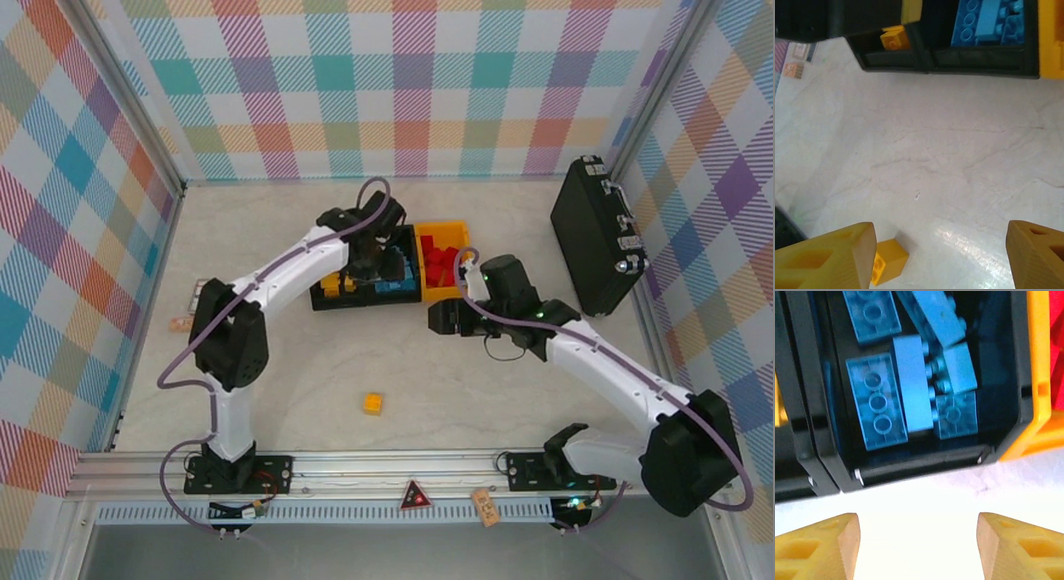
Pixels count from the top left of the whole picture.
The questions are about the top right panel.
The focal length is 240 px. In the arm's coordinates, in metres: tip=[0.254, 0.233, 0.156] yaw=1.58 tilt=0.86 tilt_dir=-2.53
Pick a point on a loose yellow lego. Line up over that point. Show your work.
Loose yellow lego: at (888, 261)
Going straight down, the gripper lands at: (1028, 212)
Gap right in the picture ≈ -0.147 m
Gap up in the picture ≈ -0.054 m
Picture right, in the arm's axes = (cos(yaw), sin(yaw)) = (cos(1.58), sin(1.58)) = (-0.009, 1.000)
Picture up, in the arm's axes = (-sin(yaw), cos(yaw)) = (-1.000, -0.009)
Move = gap right × picture right + gap up × picture up = -0.147 × (-0.009, 1.000) + (-0.054) × (-1.000, -0.009) = (0.055, -0.147) m
New position = tip + move = (0.254, 0.233) + (0.055, -0.147) = (0.309, 0.086) m
Length of the move = √(0.055² + (-0.147)²) = 0.157 m
Lined up already (within 0.02 m)? 0.157 ≥ 0.02, so no
